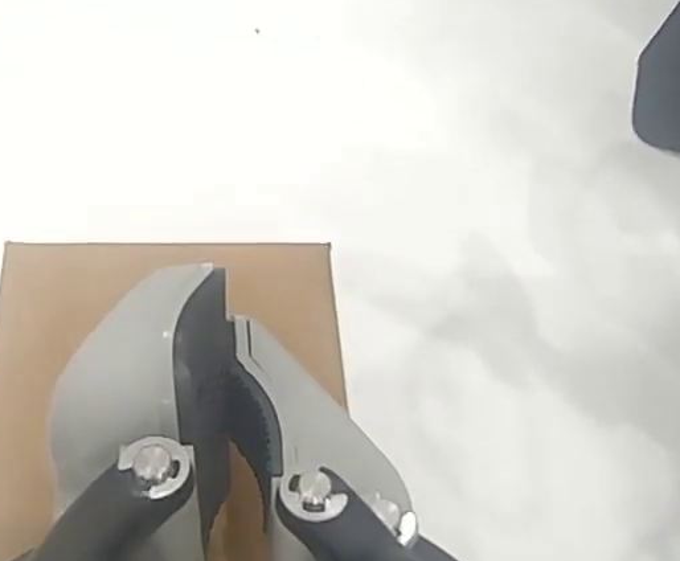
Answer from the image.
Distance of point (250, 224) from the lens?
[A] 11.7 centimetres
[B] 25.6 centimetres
[B] 25.6 centimetres
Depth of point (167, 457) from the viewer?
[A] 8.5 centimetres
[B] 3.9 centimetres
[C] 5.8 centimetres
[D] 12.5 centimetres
[A] 8.5 centimetres
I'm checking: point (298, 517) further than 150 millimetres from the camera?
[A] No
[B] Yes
[A] No
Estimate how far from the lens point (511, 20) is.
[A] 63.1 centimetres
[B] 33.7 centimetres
[B] 33.7 centimetres
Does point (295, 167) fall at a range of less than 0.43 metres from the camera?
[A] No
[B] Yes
[B] Yes
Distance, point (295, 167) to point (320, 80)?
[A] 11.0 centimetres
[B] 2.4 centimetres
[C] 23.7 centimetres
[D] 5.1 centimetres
[D] 5.1 centimetres
